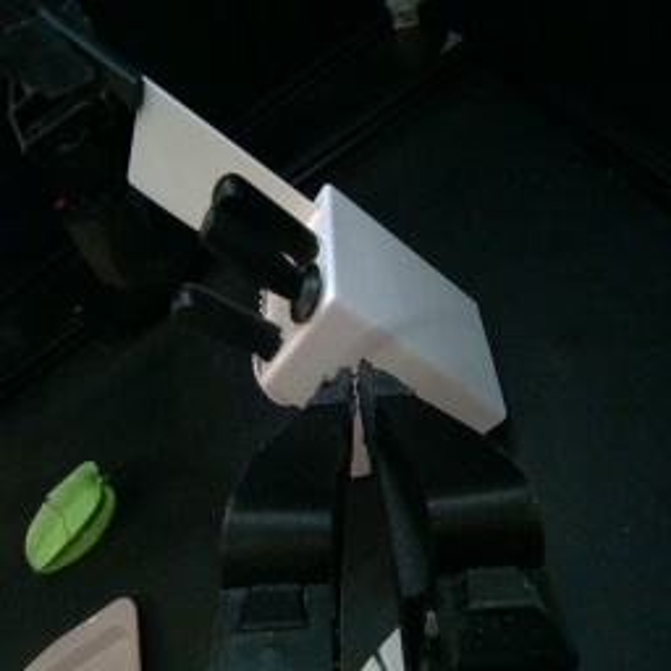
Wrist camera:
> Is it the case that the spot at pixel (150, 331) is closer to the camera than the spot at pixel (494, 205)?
no
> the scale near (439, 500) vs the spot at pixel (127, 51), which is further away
There isn't a scale in this view.
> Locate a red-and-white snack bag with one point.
I can't answer that: there isn't a red-and-white snack bag in the photo.
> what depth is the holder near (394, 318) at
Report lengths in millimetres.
around 208 millimeters
